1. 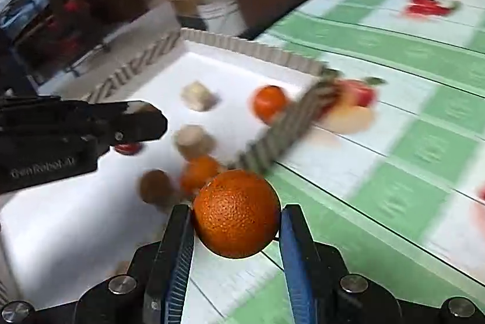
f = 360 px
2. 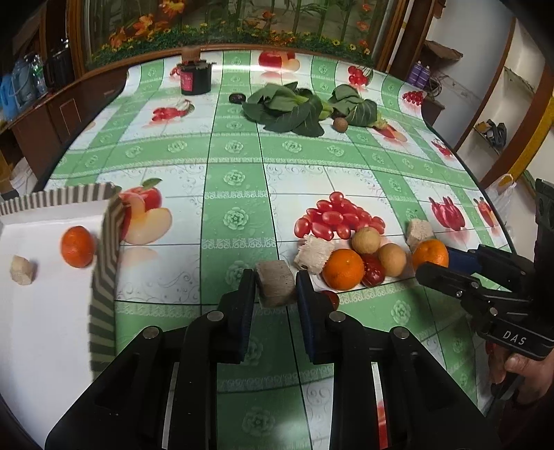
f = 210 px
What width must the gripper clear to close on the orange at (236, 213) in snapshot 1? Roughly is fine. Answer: The orange at (236, 213) in snapshot 1: about 3 centimetres.
